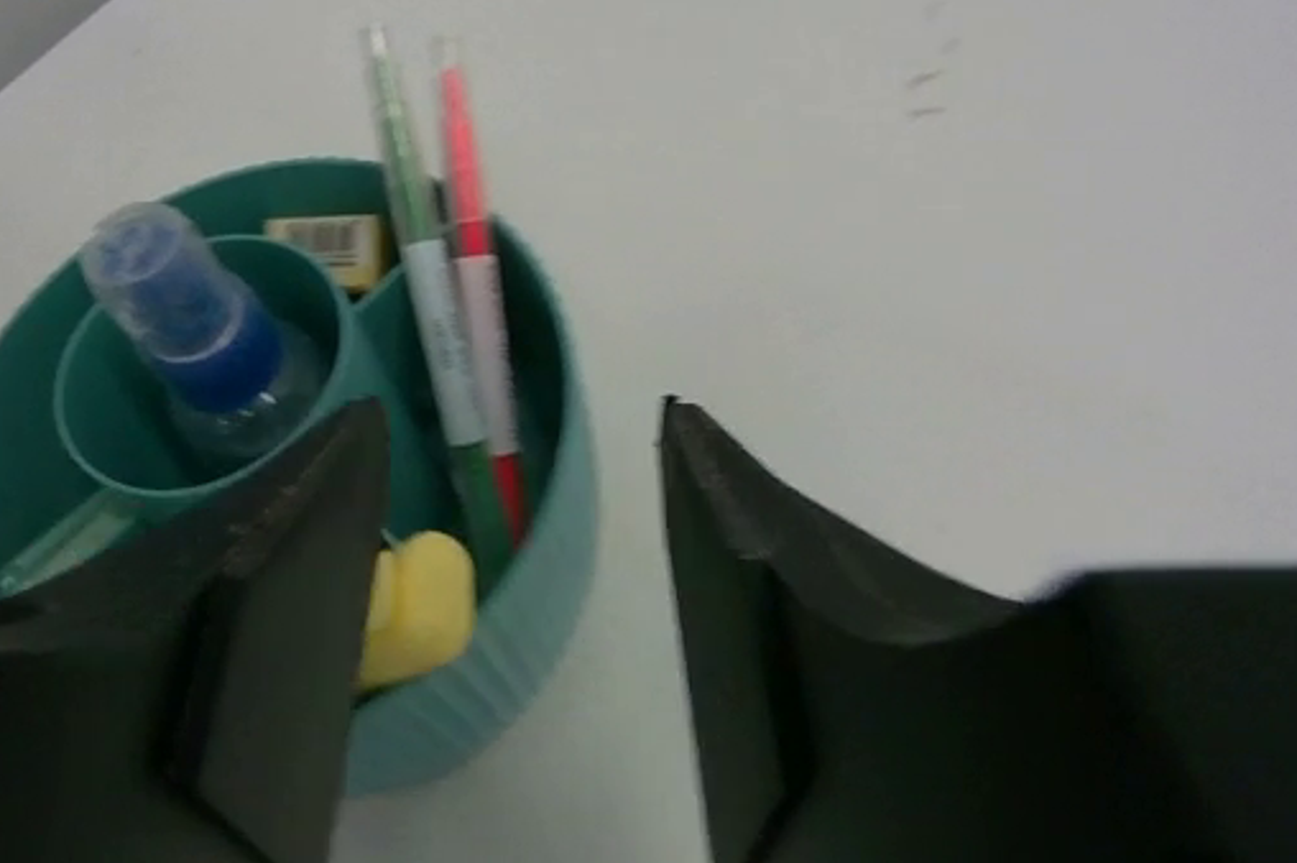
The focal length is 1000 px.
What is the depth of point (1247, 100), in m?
0.360
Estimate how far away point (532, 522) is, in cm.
24.3
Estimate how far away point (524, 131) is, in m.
0.394
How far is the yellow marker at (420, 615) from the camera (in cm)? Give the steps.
Actual span ≈ 2.6 cm
Edge pixels: (413, 676), (432, 532)
Apparent span = √((432 − 413)² + (676 − 532)²) = 145 px
Depth = focal length × actual span / apparent span = 1000 × 2.6 / 145 = 17.9 cm
